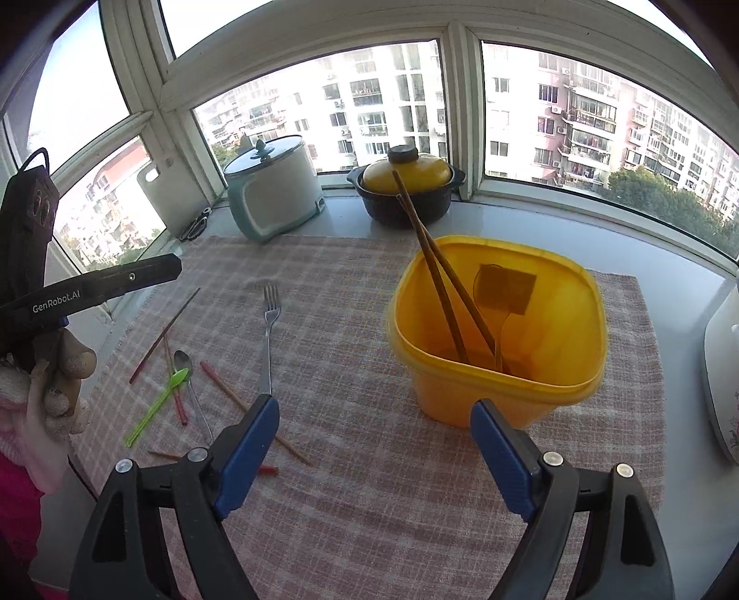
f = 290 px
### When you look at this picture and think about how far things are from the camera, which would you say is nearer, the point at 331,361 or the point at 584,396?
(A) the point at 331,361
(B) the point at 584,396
(B)

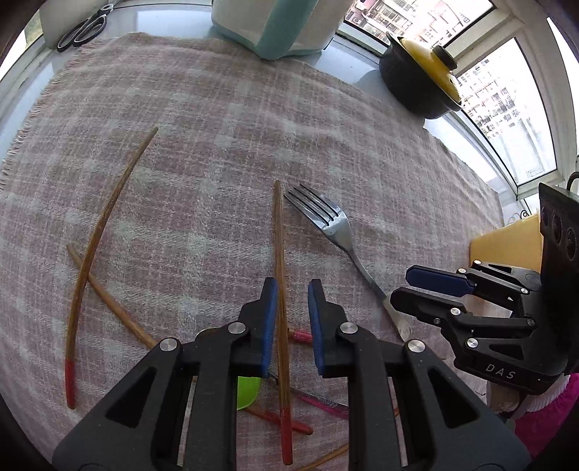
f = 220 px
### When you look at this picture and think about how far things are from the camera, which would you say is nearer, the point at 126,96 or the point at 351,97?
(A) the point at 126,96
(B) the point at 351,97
(A)

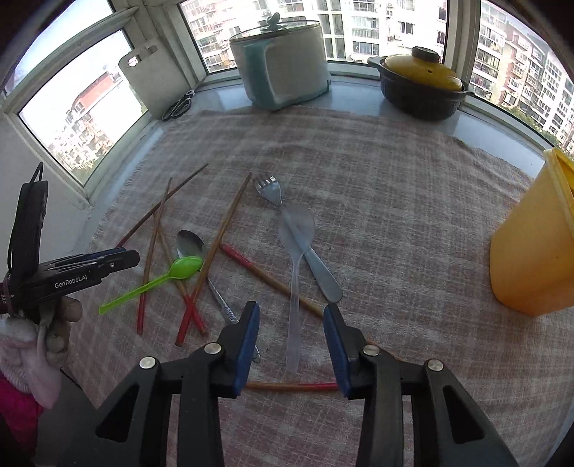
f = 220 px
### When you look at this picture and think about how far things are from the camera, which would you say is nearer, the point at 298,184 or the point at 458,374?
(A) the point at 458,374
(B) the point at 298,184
(A)

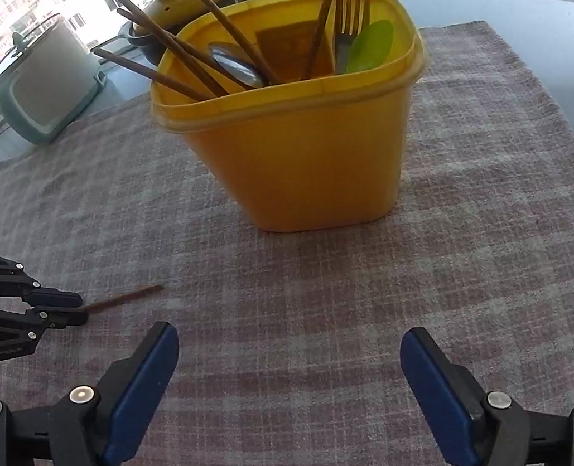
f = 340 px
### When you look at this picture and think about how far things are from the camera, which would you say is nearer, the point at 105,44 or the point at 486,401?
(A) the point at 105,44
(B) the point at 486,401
(B)

